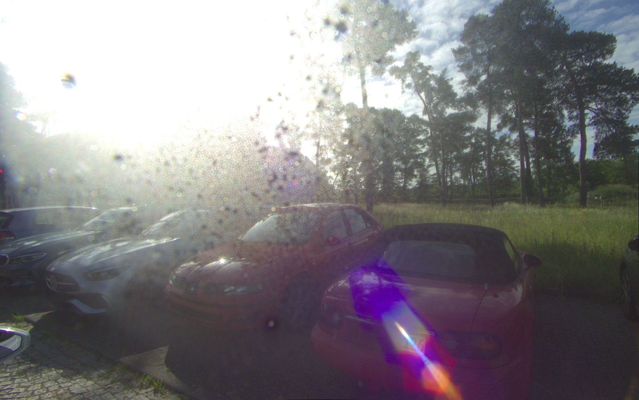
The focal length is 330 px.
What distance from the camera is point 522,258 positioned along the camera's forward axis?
3.61 meters

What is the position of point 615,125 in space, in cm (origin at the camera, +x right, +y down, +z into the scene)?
(3127, -822, 3460)

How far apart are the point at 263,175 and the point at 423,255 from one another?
36.4 feet

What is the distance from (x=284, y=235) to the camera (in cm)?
586

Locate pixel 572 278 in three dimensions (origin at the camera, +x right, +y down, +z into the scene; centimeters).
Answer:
(396, 108, 512)

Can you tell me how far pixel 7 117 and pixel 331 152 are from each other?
42.7 m

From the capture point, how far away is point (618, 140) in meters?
35.7

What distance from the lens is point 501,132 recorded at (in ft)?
153

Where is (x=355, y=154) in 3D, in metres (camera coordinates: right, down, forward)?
(5.45, -7.68, 50.42)

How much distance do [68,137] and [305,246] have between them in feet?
86.0

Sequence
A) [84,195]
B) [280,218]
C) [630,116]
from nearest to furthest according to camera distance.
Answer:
[280,218], [630,116], [84,195]

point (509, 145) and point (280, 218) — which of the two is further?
point (509, 145)

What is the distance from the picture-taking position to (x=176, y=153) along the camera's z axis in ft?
38.6

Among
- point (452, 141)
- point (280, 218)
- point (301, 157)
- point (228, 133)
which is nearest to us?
point (280, 218)

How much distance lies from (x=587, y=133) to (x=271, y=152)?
125ft

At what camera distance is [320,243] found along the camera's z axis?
171 inches

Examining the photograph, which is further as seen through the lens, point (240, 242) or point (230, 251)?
point (240, 242)

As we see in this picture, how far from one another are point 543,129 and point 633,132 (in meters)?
8.67

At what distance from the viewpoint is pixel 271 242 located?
4538 millimetres

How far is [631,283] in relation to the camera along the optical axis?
13.5ft

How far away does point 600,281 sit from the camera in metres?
4.85

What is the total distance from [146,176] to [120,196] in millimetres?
27069

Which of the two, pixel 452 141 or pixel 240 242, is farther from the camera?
pixel 452 141
